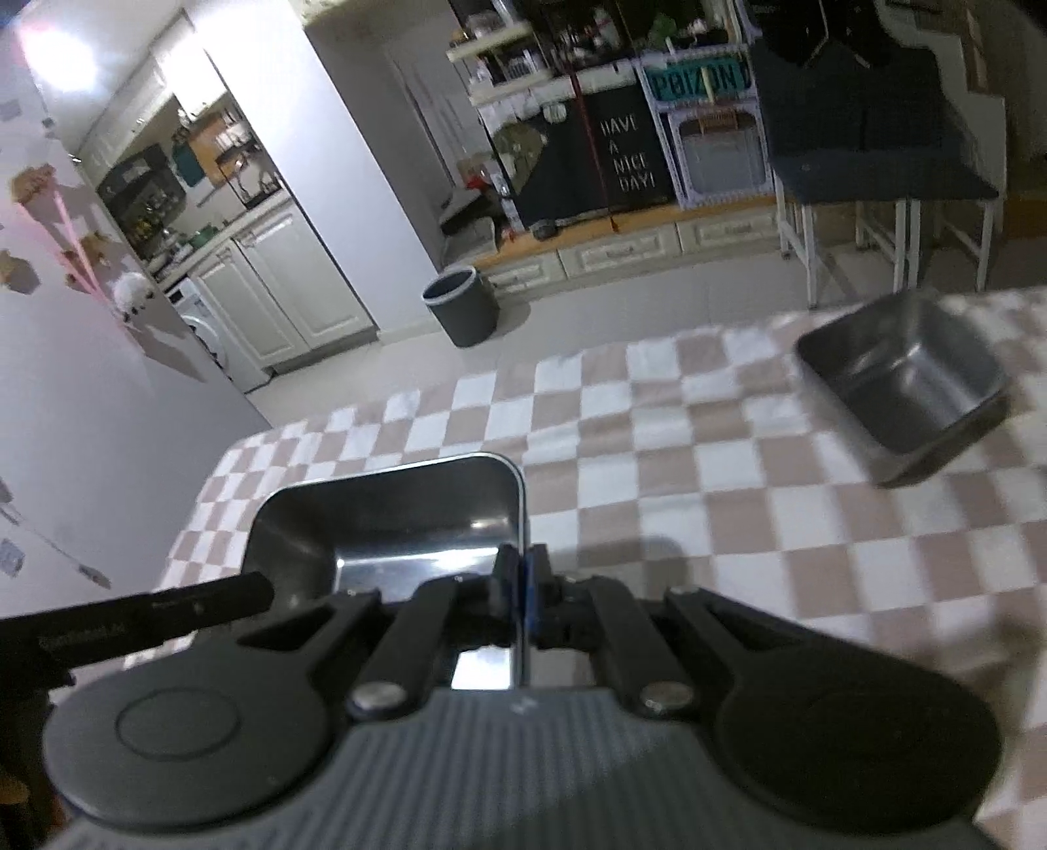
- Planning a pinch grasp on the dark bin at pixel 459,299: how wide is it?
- 9.4 inches.
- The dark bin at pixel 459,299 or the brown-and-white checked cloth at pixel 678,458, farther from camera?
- The dark bin.
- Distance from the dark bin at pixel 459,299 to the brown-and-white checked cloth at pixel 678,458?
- 66.0 inches.
